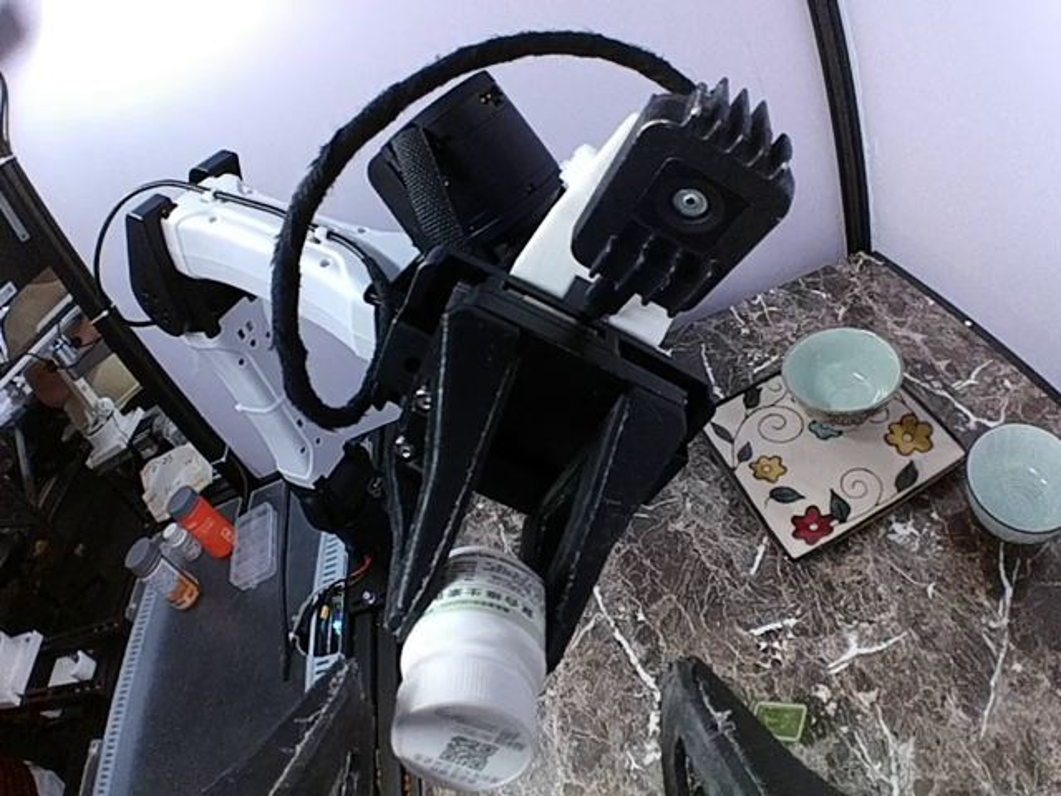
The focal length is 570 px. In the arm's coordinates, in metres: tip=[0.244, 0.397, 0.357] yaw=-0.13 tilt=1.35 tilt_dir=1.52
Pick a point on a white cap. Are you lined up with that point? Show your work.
White cap: pixel (466, 713)
Spot straight below the gripper: (517, 687)
Error right in the picture ~ -0.005 m
Error up in the picture ~ -0.008 m
Picture right, in the arm's axes = (cos(yaw), sin(yaw)) = (cos(-0.13), sin(-0.13)) = (0.992, -0.130)
Picture up, in the arm's axes = (-sin(yaw), cos(yaw)) = (0.130, 0.992)
Move = error right * picture right + error up * picture up = -0.005 * (0.992, -0.130) + (-0.008) * (0.130, 0.992) = (-0.006, -0.007) m
Goal = tip + move = (0.244, 0.397) + (-0.006, -0.007) = (0.238, 0.390) m
Distance to move = sqrt((-0.006)**2 + (-0.007)**2) = 0.009 m
Lined up (within 0.02 m)? 0.009 < 0.02, so yes
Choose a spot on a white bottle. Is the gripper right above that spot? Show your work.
White bottle: pixel (473, 654)
Spot straight below the gripper: (517, 687)
Error right in the picture ~ -0.005 m
Error up in the picture ~ 0.004 m
Picture right, in the arm's axes = (cos(yaw), sin(yaw)) = (cos(-0.13), sin(-0.13)) = (0.992, -0.130)
Picture up, in the arm's axes = (-sin(yaw), cos(yaw)) = (0.130, 0.992)
Move = error right * picture right + error up * picture up = -0.005 * (0.992, -0.130) + 0.004 * (0.130, 0.992) = (-0.004, 0.005) m
Goal = tip + move = (0.244, 0.397) + (-0.004, 0.005) = (0.240, 0.402) m
Distance to move = sqrt((-0.004)**2 + 0.005**2) = 0.006 m
Lined up (within 0.02 m)? 0.006 < 0.02, so yes
